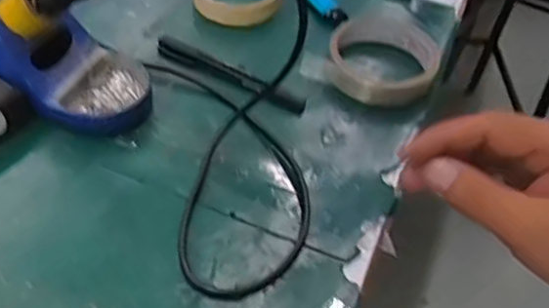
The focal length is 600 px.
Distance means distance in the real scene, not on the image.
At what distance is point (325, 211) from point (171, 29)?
0.811 feet

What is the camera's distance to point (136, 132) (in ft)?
1.49

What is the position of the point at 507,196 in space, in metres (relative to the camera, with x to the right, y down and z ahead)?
(0.113, 0.022, 0.318)

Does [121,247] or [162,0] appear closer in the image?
[121,247]

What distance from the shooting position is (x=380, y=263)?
3.915ft

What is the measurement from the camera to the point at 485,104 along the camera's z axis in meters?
1.46

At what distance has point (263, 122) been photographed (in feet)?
1.52

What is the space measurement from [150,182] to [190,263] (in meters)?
0.07

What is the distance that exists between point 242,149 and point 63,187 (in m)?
0.13

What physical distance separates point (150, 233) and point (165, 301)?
0.169 ft

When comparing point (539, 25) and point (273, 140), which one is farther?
point (539, 25)

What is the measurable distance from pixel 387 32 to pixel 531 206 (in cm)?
28.2

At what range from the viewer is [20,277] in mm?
360

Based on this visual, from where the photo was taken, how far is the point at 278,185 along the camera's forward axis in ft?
1.41

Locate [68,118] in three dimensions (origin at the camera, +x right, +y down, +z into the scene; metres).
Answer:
(-0.152, -0.027, 0.437)

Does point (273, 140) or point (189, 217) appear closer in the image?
point (189, 217)

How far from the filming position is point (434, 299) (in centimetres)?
119.3

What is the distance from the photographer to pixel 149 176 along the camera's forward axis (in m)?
0.43

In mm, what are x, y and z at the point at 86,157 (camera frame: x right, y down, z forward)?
(-137, 2, 427)

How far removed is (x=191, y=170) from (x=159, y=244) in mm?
66

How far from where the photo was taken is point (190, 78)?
0.50 meters

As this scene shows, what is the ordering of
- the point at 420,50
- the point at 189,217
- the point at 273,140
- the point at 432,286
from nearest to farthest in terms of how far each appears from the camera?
the point at 189,217, the point at 273,140, the point at 420,50, the point at 432,286

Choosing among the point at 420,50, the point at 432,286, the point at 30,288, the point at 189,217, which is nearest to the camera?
the point at 30,288
